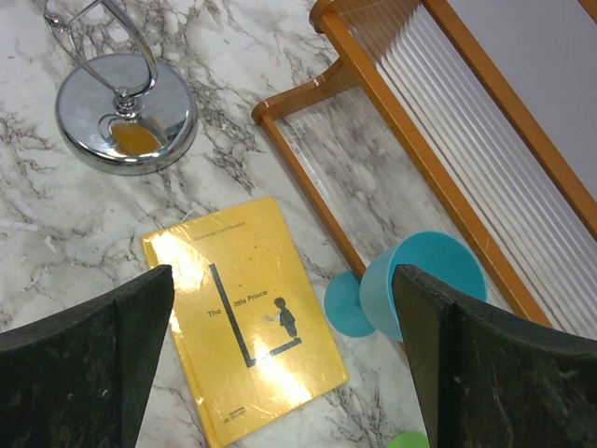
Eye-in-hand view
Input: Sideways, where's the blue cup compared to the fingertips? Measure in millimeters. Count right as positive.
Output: 68
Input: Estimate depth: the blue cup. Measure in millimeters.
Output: 414
